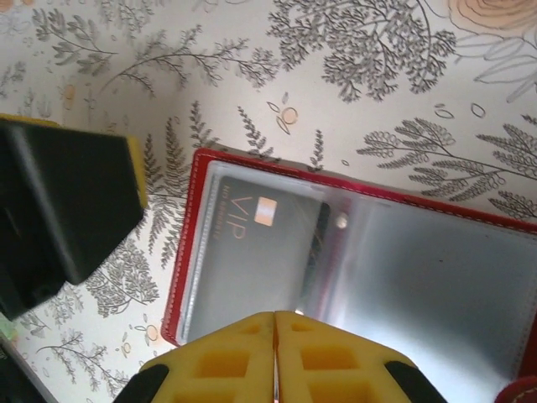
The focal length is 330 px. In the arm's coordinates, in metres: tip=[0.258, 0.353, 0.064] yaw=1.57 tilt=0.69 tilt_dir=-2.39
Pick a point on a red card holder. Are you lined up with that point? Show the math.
Red card holder: at (180, 253)
Spot straight below the gripper: (333, 290)
Error right in the picture ≈ -0.085 m
Error up in the picture ≈ 0.013 m
Picture right, in the arm's axes = (cos(yaw), sin(yaw)) = (cos(1.57), sin(1.57)) = (0.001, 1.000)
Picture up, in the arm's axes = (-sin(yaw), cos(yaw)) = (-1.000, 0.001)
Move = error right · picture right + error up · picture up = -0.085 · (0.001, 1.000) + 0.013 · (-1.000, 0.001) = (-0.013, -0.085) m
Target = tip + move = (0.258, 0.353) + (-0.013, -0.085) = (0.245, 0.268) m
Distance to move = √((-0.013)² + (-0.085)²) = 0.086 m
Lined up (within 0.02 m)? 0.086 ≥ 0.02, so no
